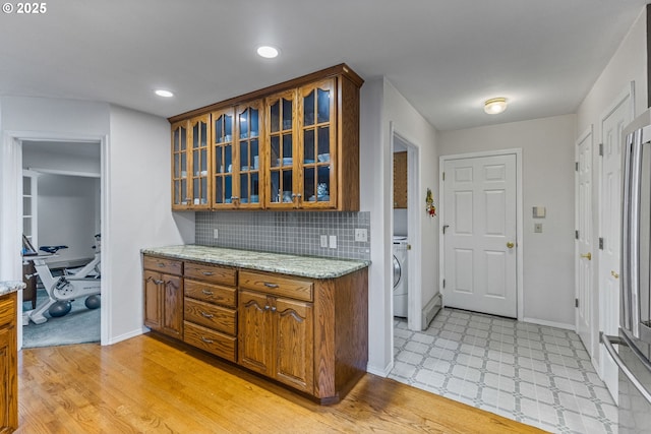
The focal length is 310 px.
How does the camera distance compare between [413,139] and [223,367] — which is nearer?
[223,367]

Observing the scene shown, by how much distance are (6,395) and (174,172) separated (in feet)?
7.58

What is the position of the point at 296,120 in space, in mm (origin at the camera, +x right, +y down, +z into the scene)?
(-228, -761, 2424)

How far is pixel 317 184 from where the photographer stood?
92.4 inches

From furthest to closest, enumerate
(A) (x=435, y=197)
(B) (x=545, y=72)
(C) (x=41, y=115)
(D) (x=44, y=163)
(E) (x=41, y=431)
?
(D) (x=44, y=163), (A) (x=435, y=197), (C) (x=41, y=115), (B) (x=545, y=72), (E) (x=41, y=431)

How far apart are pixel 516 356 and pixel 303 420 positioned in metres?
1.96

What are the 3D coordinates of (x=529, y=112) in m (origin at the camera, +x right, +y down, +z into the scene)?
(2.12, -1.09, 3.20)

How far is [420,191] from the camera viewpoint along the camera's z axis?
3260 mm

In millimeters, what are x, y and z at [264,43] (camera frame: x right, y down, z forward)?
(-369, -1061, 1878)

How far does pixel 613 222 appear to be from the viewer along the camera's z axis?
2.10 meters

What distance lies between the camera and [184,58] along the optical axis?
2074 millimetres

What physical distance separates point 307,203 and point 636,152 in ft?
5.92

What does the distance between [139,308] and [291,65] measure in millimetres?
2831

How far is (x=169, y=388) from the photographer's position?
2209 mm

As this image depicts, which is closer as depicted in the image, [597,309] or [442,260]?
[597,309]

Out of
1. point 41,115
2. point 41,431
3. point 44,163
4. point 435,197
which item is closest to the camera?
point 41,431

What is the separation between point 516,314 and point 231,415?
10.7ft

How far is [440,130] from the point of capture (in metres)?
3.94

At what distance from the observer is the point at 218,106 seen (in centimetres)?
296

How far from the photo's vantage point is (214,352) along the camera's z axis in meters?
2.54

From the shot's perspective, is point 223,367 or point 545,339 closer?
point 223,367

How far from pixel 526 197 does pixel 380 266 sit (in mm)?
2266

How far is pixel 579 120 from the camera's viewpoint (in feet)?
10.00
